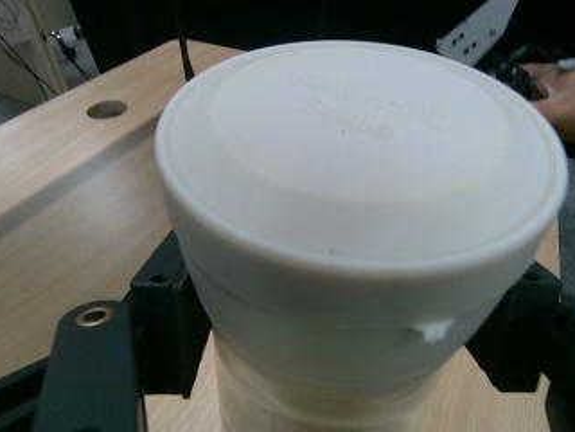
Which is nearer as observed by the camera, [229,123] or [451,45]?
[229,123]

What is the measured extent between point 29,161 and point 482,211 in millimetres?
400

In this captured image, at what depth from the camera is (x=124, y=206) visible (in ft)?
1.016

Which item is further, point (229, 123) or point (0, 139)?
point (0, 139)

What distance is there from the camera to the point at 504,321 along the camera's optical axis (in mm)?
73

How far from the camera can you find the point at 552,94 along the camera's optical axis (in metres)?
0.345

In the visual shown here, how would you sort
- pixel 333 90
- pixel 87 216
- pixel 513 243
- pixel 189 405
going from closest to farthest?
pixel 513 243 → pixel 333 90 → pixel 189 405 → pixel 87 216

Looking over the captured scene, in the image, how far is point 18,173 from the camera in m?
0.337

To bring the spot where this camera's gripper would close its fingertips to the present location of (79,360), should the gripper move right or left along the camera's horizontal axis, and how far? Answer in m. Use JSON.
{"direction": "left", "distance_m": 0.040}

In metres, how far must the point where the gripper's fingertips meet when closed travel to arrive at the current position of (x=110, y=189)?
0.264

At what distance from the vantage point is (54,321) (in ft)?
0.756

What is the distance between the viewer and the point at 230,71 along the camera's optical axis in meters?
0.073

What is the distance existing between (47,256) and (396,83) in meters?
0.274

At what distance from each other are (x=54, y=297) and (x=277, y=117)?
24.0cm

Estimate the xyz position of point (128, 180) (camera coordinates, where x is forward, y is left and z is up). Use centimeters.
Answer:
(33.3, 13.6, 3.0)

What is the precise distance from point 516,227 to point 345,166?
2.4 centimetres

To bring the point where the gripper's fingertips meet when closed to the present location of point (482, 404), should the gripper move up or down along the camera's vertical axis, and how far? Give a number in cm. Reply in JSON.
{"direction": "down", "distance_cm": 9.5}

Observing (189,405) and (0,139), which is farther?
(0,139)

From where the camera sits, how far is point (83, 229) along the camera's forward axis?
288mm

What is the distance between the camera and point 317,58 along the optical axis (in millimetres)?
77

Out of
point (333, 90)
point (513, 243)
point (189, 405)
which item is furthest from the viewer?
point (189, 405)

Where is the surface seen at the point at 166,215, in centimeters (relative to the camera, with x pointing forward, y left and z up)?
(30.3, 9.4, 0.1)

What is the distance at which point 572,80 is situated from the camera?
34.5 cm

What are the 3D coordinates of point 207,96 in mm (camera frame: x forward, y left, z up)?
(67, 14, 21)

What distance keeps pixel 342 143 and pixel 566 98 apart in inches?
14.85

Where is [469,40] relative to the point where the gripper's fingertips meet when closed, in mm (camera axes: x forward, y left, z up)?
(217, -146, 157)

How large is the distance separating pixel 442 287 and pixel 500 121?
0.109 feet
